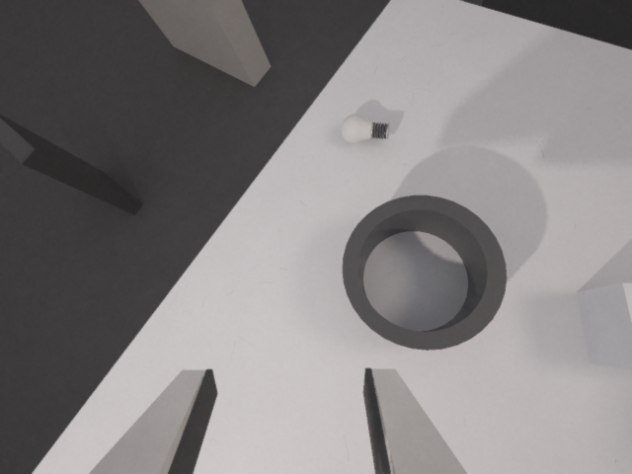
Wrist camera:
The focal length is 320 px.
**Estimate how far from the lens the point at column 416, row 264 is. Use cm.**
It's 24 cm away.

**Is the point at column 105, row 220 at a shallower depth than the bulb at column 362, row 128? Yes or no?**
No

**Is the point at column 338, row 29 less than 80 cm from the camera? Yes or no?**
No

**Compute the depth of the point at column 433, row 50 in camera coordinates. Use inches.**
It's roughly 12 in from the lens.

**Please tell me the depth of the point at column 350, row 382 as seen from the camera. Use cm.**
23 cm.

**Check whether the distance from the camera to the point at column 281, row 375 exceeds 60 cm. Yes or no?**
No

